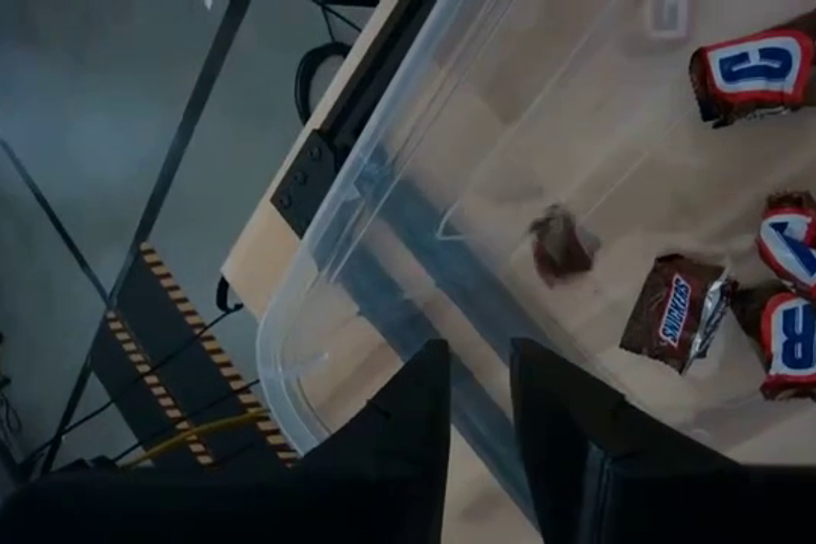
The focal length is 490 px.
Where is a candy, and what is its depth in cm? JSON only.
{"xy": [772, 73], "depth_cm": 17.3}
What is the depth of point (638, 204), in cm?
22.0
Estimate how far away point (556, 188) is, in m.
0.237
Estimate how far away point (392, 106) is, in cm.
10.5
